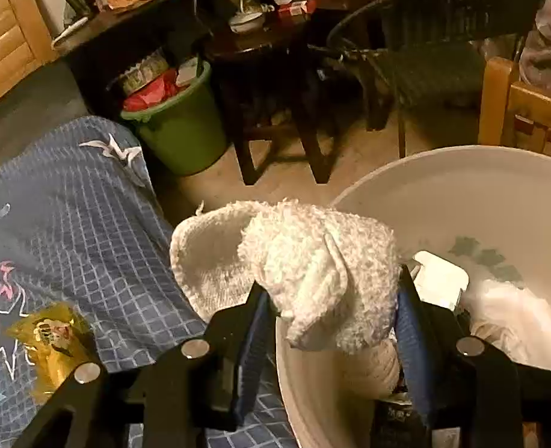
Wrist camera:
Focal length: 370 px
larger camera distance the point at x=455, y=109 or the point at x=261, y=56 = the point at x=455, y=109
distance the point at x=124, y=92 to the point at x=209, y=29 = 0.340 m
range to the point at x=23, y=226 = 0.411 m
the point at x=124, y=92 distance from lens = 1.080 m
the point at x=209, y=29 camera range = 1.073 m
measured depth of the point at x=186, y=48 = 1.138 m
line length the point at x=455, y=109 to the point at x=230, y=124 = 0.758 m
